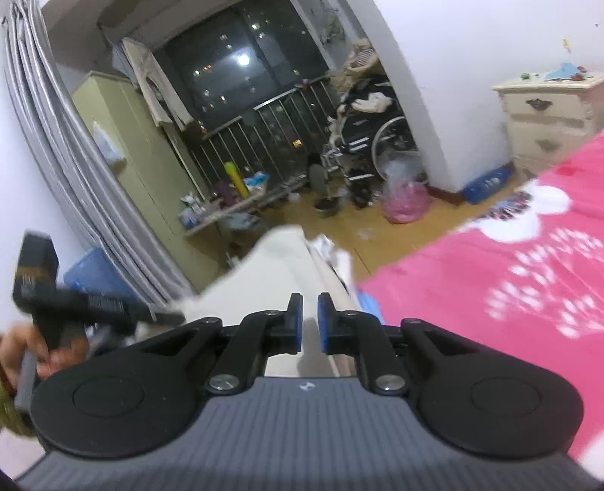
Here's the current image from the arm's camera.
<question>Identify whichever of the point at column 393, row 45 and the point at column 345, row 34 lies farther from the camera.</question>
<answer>The point at column 345, row 34</answer>
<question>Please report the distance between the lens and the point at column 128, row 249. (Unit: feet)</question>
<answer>3.8 feet</answer>
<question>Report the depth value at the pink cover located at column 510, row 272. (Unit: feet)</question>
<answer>1.0 feet</answer>
